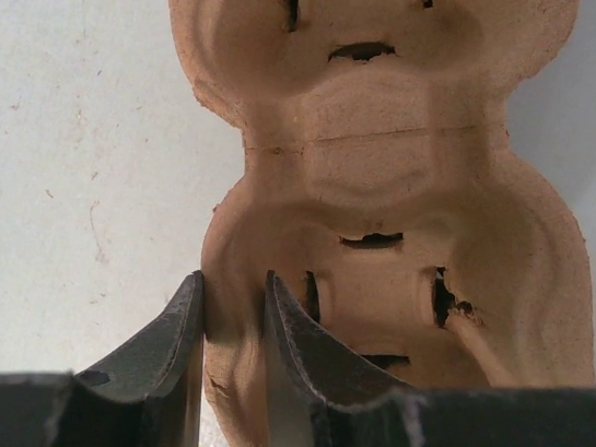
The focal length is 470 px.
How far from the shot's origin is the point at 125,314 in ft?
0.937

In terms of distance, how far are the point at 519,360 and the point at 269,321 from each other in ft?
0.223

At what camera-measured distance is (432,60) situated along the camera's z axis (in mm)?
152

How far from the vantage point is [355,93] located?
13.0 centimetres

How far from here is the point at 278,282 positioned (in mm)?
134

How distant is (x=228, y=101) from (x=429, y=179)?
60 millimetres

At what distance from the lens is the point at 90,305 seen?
11.44 inches

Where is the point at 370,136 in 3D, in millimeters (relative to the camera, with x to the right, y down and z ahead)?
(19, -24, 131)

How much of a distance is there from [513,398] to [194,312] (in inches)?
3.45

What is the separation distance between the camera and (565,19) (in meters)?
0.121

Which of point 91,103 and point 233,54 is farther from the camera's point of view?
point 91,103

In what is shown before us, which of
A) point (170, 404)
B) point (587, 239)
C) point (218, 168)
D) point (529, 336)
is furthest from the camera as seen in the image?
point (218, 168)

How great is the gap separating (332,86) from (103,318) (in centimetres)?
23.0

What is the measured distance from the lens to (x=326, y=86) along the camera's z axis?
0.131 m

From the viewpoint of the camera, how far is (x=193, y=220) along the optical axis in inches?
10.67

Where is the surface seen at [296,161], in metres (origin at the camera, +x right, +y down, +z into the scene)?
(-0.001, -0.018, 0.136)

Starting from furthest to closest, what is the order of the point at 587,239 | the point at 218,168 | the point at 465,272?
the point at 218,168 > the point at 587,239 > the point at 465,272

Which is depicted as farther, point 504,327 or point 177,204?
point 177,204

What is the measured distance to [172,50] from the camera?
0.266m

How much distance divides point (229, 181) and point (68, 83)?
0.125 metres

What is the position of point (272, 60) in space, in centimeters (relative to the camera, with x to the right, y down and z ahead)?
(-0.9, -5.6, 16.2)

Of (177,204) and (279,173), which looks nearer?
(279,173)
